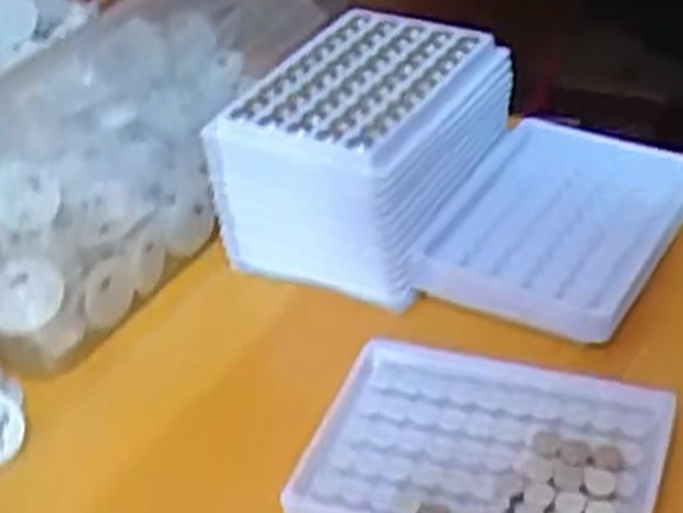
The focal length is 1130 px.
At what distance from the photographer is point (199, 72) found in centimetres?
62.1

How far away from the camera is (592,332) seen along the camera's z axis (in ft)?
1.538

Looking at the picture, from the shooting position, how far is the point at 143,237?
0.509 meters

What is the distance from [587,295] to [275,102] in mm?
158

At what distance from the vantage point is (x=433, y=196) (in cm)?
50.3

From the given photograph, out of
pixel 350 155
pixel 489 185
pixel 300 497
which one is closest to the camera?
pixel 300 497

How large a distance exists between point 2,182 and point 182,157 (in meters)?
0.087

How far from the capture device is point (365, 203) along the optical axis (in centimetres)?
47.3

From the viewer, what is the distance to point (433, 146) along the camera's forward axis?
50.9 cm

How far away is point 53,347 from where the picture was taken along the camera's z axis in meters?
0.490

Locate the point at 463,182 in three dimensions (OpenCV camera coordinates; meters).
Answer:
(0.056, -0.034, 0.518)

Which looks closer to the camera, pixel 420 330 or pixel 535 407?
pixel 535 407

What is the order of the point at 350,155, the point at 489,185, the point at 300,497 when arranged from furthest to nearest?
the point at 489,185, the point at 350,155, the point at 300,497

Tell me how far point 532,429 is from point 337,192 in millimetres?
129

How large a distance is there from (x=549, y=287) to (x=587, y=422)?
3.04 inches

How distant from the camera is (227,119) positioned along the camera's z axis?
49.3 cm

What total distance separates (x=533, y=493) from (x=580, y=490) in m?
0.017

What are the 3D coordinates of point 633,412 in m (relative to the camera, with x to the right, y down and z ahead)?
(0.112, 0.059, 0.426)

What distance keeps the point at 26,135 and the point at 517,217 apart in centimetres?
23.0

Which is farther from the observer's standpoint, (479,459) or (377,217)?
(377,217)

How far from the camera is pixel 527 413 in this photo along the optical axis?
432 millimetres

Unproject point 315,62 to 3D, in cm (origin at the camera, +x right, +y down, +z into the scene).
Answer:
(-1.2, -8.8, 52.0)
